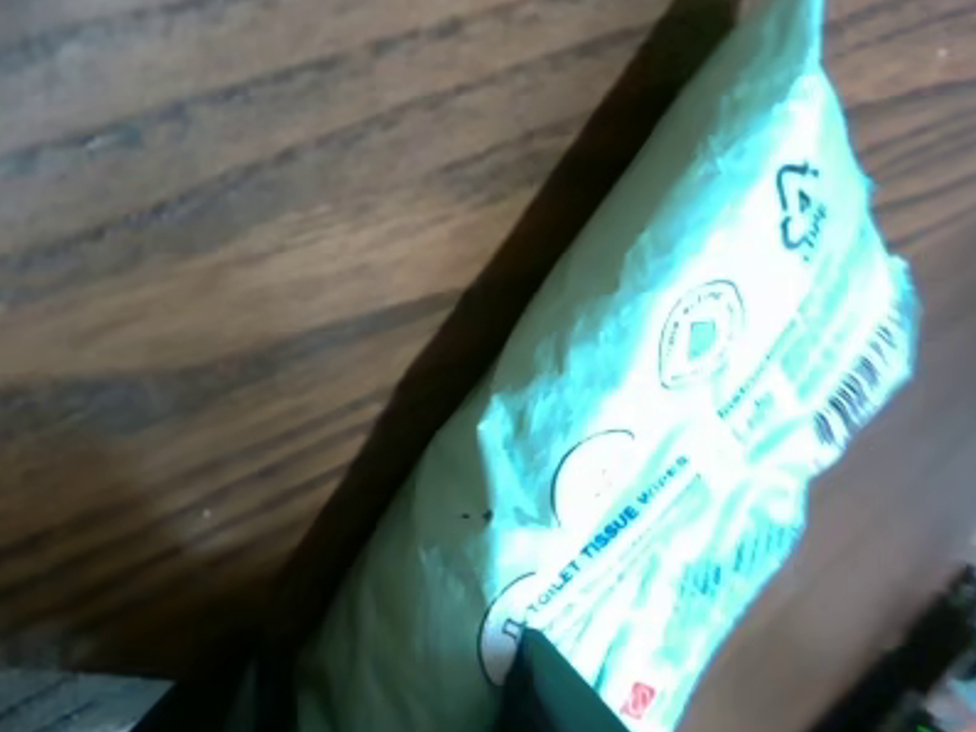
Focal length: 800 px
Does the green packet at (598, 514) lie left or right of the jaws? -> right
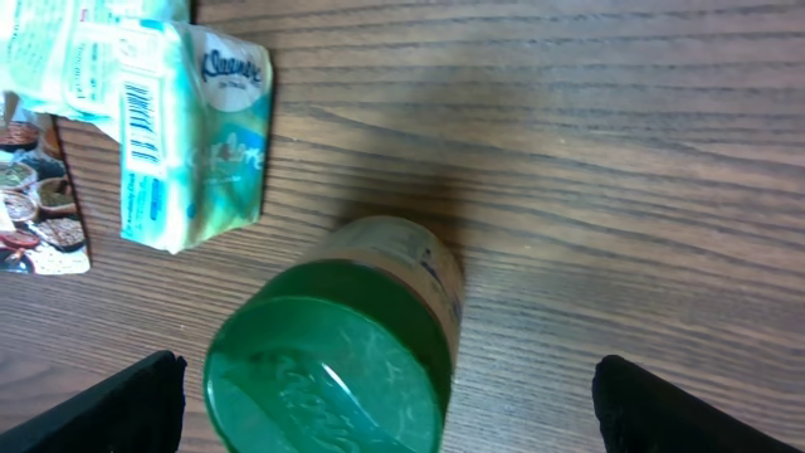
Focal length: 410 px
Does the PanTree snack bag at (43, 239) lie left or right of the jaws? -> left
